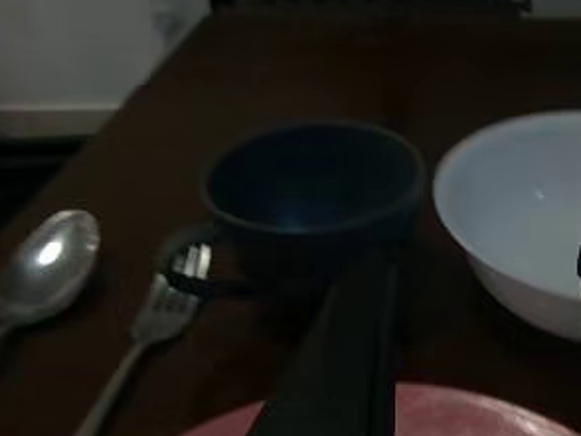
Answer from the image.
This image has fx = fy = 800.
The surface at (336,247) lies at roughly 34 cm from the camera.
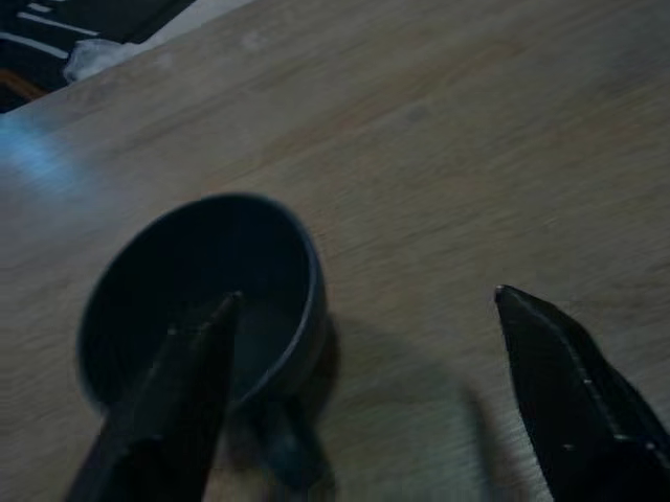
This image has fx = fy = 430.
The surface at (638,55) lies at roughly 22 cm from the camera.
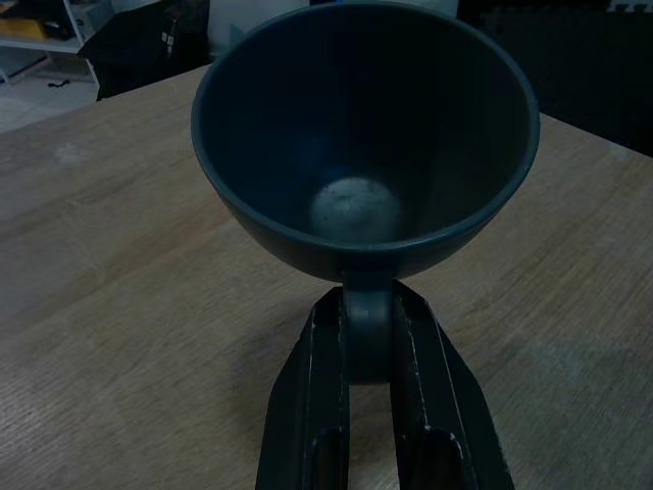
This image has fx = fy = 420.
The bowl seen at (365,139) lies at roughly 16 cm from the camera.
